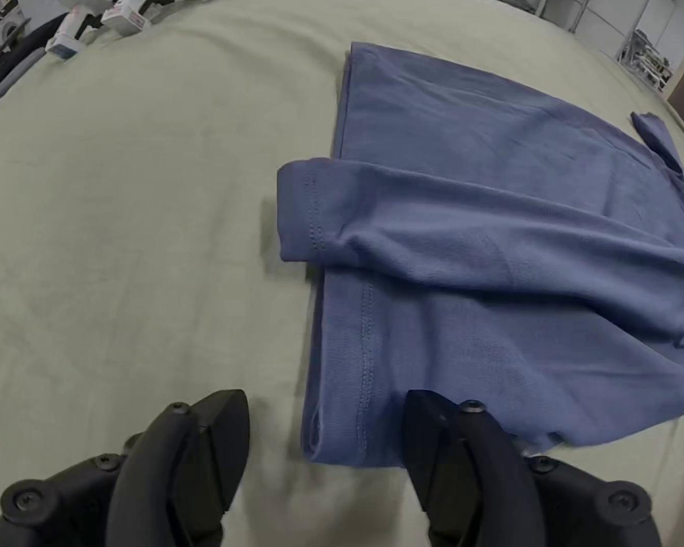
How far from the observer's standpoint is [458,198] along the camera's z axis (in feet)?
0.542

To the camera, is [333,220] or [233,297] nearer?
[233,297]

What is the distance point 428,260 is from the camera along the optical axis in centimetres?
14.5

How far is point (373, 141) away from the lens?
0.161 metres

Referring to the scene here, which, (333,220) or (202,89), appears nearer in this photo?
(333,220)

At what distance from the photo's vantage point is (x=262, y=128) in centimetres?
16.3

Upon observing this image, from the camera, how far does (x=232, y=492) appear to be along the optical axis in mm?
90

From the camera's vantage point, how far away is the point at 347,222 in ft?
0.487

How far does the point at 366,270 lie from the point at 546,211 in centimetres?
13.6

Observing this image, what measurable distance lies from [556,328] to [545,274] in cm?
3.8

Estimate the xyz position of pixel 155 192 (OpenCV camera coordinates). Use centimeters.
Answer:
(-10.6, -4.6, 14.0)

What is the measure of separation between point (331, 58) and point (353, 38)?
0.060 meters

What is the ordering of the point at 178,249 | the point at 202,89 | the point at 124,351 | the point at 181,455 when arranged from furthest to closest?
the point at 202,89 → the point at 178,249 → the point at 124,351 → the point at 181,455

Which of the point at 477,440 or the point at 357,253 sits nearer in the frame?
the point at 477,440

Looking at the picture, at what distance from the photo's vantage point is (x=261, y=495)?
0.294 ft

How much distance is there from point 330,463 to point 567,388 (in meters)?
0.152

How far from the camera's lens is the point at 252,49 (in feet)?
0.692

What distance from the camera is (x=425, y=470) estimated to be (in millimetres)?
93

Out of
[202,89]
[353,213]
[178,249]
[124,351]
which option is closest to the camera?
[124,351]

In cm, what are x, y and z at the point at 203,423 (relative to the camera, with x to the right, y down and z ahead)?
(-4.7, 5.2, 8.4)

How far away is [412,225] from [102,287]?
6.61 inches

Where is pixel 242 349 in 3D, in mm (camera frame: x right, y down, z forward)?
(-41, 31, 112)

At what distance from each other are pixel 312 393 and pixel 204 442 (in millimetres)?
45
